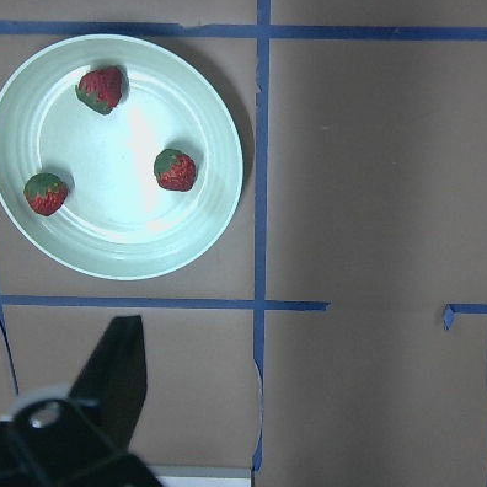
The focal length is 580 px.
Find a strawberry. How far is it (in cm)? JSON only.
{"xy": [175, 167], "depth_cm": 43.2}
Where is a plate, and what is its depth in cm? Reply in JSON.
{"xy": [121, 228], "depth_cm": 47.8}
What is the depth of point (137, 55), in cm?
42.3
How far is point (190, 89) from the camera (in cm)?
43.2
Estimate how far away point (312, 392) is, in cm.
54.3
